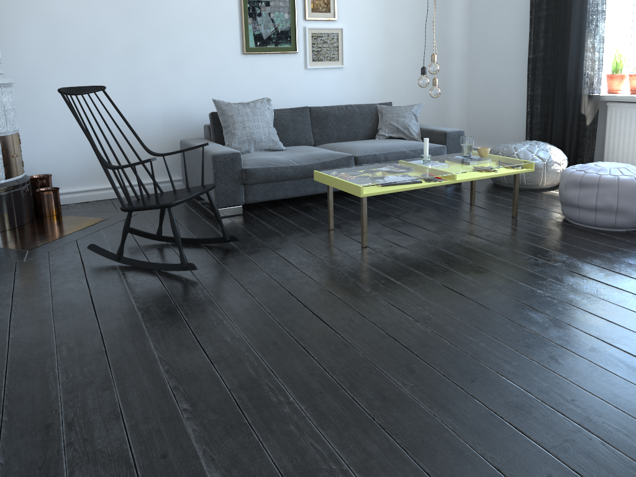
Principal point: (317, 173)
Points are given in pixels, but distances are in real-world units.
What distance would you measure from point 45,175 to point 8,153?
23.6 inches

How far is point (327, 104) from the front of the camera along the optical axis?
5596 millimetres

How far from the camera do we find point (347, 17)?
5547mm

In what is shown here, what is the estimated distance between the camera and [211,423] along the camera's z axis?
170 cm

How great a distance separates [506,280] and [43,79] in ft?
12.4

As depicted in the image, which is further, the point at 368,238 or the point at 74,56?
the point at 74,56

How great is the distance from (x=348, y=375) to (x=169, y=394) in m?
0.62

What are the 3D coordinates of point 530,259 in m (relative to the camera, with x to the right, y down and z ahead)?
(1.18, 0.48, 3.04)

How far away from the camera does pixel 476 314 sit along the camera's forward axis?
2388 mm

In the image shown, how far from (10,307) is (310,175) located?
2292 millimetres

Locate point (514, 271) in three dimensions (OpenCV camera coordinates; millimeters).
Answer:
(1034, 514, 2877)

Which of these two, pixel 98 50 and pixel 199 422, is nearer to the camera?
pixel 199 422

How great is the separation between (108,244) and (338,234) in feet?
4.86

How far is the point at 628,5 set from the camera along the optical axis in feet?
16.6

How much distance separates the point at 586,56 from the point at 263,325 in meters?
4.00

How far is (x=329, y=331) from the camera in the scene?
7.44ft

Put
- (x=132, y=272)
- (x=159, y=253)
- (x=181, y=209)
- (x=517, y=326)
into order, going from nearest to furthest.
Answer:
(x=517, y=326) < (x=132, y=272) < (x=159, y=253) < (x=181, y=209)

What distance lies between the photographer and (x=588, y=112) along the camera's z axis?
484 centimetres

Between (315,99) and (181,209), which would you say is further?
(315,99)

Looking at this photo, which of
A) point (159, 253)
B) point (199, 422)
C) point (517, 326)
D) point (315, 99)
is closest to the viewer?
point (199, 422)

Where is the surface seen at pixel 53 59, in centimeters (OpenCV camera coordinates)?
(-213, -91, 441)

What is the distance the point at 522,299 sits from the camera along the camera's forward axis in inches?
99.4

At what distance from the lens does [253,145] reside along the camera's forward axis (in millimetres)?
4536
